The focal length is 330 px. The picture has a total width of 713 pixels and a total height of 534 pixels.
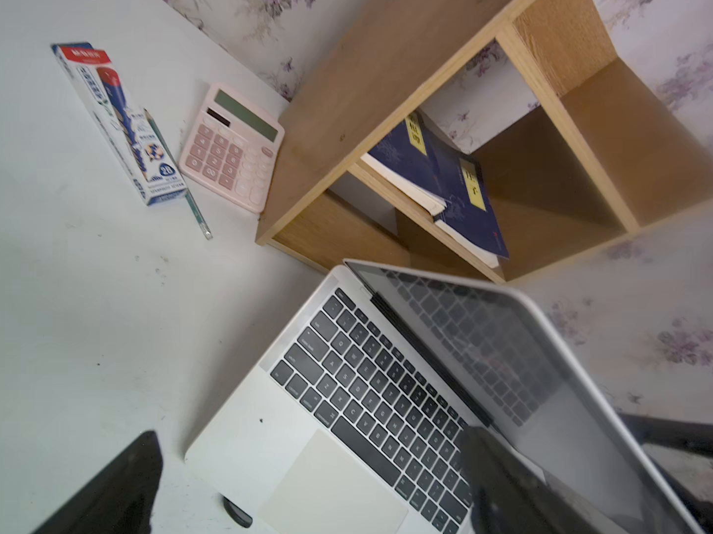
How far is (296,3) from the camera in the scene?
0.524 metres

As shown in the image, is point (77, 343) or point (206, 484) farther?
point (206, 484)

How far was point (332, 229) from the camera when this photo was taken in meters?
0.517

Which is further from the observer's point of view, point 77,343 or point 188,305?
point 188,305

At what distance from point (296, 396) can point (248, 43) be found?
56.4 cm

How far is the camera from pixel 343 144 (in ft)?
1.098

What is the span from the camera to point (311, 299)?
1.038ft

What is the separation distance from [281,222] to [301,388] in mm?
180

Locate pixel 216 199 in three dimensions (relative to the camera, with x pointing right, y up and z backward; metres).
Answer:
(-0.180, 0.081, -0.401)

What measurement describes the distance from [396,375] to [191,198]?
0.298m

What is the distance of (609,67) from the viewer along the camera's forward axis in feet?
1.682

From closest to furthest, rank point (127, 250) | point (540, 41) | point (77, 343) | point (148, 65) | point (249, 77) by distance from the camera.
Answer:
point (77, 343)
point (127, 250)
point (148, 65)
point (540, 41)
point (249, 77)

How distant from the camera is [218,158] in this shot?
406 mm

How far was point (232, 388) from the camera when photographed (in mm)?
330

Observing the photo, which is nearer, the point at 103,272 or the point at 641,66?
the point at 103,272

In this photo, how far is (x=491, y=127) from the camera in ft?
2.415

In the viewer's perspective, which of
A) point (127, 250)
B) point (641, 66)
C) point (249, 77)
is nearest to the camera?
point (127, 250)

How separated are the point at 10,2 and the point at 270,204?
33.9cm

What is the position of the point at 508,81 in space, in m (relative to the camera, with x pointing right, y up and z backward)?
(0.281, 0.332, -0.661)

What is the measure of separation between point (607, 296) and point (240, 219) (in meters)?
0.878

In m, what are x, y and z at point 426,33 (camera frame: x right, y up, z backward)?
(0.059, 0.192, -0.295)

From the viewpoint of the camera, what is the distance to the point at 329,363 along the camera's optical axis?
324 millimetres

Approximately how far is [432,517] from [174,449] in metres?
0.271
